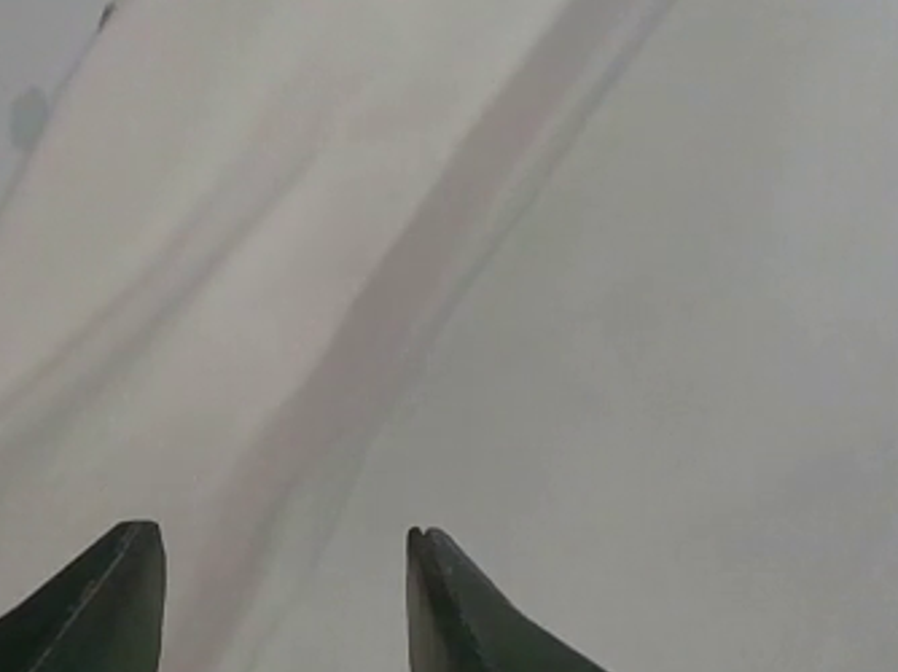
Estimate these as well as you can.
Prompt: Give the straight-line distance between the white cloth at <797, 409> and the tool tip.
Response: That's about 155 mm.

